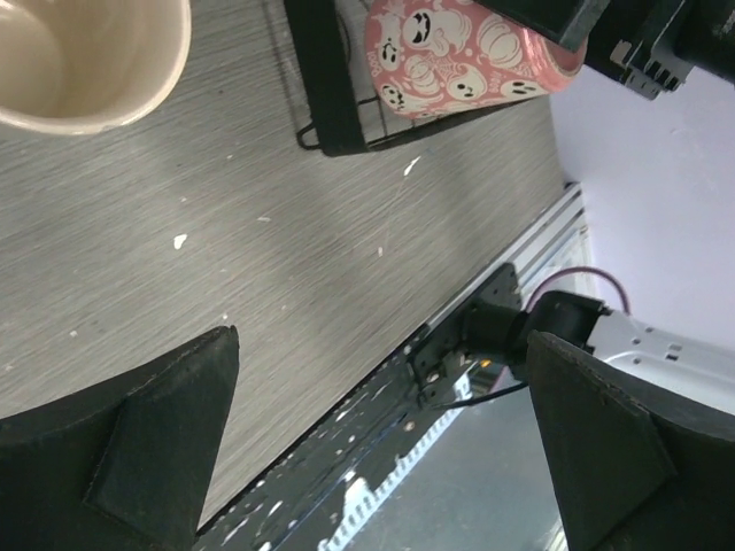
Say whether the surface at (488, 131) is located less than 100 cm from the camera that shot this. Yes.
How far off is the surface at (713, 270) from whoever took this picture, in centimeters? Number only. 64.7
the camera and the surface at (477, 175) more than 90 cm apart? No.
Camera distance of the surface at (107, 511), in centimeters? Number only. 8.2
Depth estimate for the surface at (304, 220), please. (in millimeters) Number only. 398
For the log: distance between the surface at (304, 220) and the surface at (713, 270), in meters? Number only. 0.576
